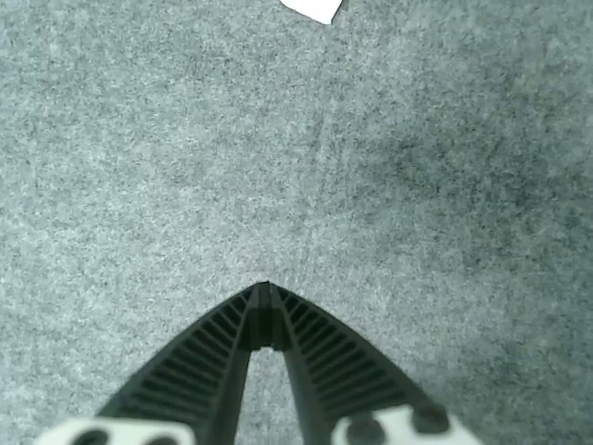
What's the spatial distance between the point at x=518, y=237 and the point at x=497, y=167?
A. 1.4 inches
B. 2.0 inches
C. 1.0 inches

A. 1.4 inches

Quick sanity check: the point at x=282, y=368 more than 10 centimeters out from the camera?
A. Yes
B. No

A. Yes

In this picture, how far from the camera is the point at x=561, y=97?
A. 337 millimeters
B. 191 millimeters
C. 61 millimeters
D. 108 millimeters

B. 191 millimeters

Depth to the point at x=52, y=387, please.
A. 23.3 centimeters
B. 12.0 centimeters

A. 23.3 centimeters

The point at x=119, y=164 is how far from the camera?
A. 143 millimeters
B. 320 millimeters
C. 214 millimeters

C. 214 millimeters

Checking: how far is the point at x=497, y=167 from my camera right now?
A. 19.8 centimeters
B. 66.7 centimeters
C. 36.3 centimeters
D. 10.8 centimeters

A. 19.8 centimeters

